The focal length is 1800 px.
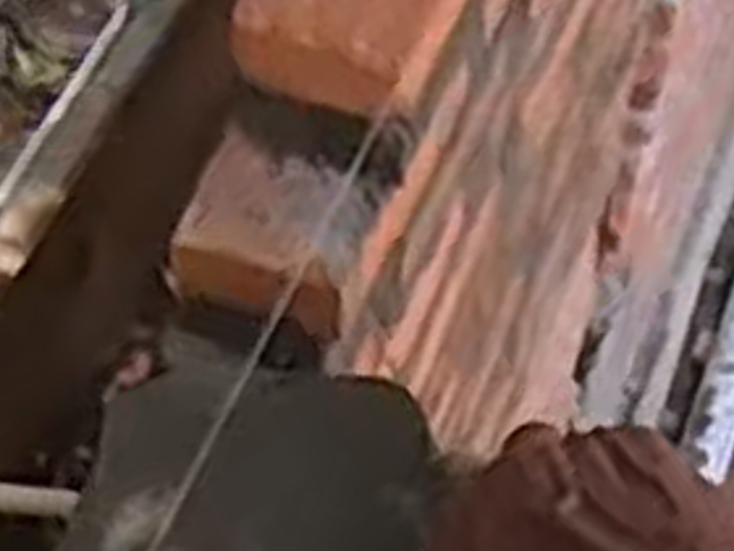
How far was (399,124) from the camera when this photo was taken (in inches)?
29.95

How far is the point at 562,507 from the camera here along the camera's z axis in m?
0.519

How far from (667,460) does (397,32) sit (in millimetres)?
279

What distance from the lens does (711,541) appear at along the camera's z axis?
500 millimetres

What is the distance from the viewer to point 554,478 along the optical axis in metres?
0.527

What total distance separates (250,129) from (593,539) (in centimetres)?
32.0

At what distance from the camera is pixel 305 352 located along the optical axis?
771 millimetres

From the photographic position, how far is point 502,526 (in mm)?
521

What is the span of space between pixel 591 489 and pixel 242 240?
26.2 centimetres

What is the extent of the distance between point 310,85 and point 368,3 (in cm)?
4.3

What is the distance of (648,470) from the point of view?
527 millimetres

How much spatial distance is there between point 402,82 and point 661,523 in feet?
0.953

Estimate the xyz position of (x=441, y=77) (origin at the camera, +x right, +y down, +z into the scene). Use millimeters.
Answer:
(33, -87, 788)

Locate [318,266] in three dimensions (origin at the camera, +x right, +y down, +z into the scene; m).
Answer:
(-0.020, -0.004, 0.736)

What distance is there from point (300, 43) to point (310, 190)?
0.063m

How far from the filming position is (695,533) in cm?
50.4

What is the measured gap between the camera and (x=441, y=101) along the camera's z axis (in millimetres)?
801

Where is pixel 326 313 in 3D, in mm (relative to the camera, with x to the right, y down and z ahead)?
(-17, 16, 746)
